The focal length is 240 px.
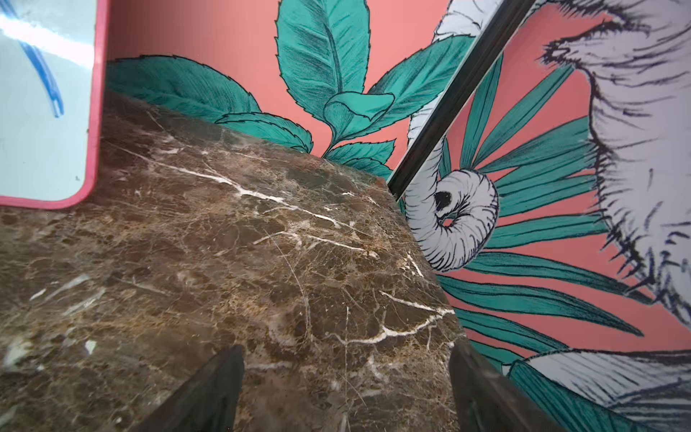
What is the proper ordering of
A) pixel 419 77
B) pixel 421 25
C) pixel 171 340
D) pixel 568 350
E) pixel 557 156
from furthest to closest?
pixel 419 77
pixel 421 25
pixel 557 156
pixel 568 350
pixel 171 340

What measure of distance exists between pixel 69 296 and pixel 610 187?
493mm

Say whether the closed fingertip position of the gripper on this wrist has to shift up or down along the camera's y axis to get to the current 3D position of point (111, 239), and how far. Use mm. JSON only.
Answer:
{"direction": "up", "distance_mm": 35}

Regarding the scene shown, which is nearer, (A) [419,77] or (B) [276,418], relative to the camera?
(B) [276,418]

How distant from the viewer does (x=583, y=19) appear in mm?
297

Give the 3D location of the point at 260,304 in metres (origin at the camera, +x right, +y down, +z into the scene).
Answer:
(-0.074, 0.072, 0.219)

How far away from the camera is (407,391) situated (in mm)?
226

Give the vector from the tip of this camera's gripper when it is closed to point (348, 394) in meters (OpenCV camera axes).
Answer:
(0.005, 0.084, 0.105)

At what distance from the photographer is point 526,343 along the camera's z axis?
1.034 feet

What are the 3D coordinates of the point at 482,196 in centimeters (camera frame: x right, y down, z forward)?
(22.6, -3.5, 39.2)

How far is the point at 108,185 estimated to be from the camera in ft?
0.75

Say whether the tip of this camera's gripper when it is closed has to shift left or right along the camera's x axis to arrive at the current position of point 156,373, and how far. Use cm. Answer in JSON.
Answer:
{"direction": "left", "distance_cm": 12.1}

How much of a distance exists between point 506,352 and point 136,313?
41.9cm

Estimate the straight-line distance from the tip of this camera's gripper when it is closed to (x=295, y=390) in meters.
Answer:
0.12

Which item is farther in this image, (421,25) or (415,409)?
(421,25)

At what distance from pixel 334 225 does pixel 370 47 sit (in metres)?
0.27

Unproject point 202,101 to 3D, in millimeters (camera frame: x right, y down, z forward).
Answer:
(-217, -172, 378)

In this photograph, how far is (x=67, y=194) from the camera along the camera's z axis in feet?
0.59

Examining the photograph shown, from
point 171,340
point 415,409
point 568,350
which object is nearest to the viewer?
point 171,340

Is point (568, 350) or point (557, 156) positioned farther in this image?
point (557, 156)

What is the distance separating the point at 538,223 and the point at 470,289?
0.14m

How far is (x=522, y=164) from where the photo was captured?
34.3cm

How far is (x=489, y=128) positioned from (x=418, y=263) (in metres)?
0.23

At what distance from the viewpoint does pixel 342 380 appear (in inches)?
8.14

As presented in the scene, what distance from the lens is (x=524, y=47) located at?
0.35 m

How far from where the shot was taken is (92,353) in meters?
0.15

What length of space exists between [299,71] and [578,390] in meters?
0.53
